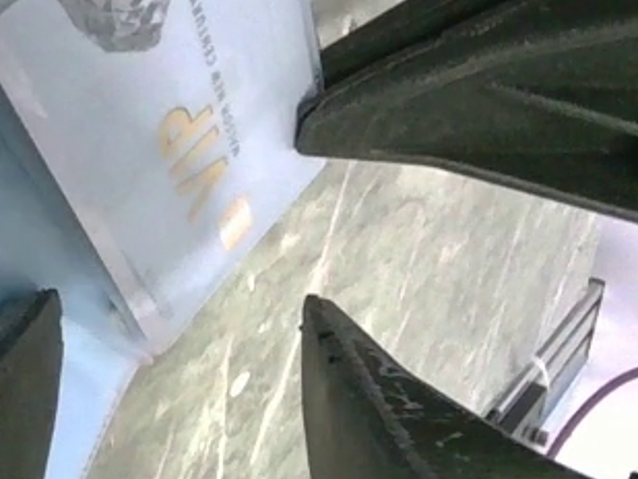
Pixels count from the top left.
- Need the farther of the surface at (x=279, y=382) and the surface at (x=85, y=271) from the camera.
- the surface at (x=279, y=382)
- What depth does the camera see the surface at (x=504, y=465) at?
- 8.2 cm
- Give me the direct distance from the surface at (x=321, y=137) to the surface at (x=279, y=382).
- 10.1 cm
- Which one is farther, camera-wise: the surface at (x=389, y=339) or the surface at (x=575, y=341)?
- the surface at (x=575, y=341)
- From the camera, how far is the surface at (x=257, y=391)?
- 24.2 cm
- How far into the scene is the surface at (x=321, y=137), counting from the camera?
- 17.2 cm
